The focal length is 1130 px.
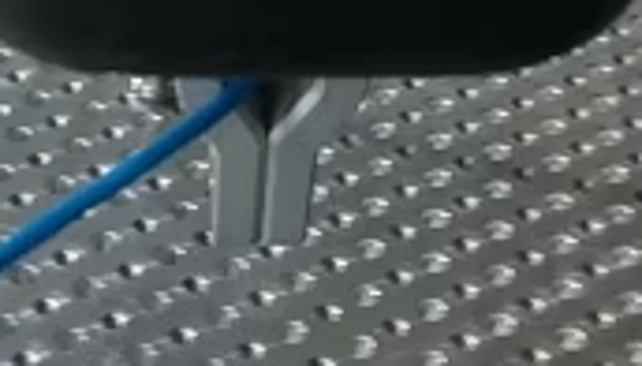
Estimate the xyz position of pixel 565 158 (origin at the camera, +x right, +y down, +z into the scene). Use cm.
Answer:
(8.5, -0.9, 41.3)

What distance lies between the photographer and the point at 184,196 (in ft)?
1.191

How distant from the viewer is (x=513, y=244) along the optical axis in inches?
14.73

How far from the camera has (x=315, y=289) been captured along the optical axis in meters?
0.345

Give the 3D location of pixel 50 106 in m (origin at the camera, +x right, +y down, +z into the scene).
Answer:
(-0.093, -0.026, 0.384)

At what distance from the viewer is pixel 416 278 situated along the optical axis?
35.6cm

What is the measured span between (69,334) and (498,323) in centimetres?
12.8

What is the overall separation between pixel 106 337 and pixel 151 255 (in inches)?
1.36

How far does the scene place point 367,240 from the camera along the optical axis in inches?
14.35

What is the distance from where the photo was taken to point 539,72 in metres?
0.449

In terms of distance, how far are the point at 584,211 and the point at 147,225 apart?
0.479ft

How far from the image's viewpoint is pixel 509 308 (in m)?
0.353

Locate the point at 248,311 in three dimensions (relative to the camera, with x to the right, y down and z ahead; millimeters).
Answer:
(-21, 38, 333)

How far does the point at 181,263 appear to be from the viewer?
34.2cm

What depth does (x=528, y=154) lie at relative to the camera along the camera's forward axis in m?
0.410
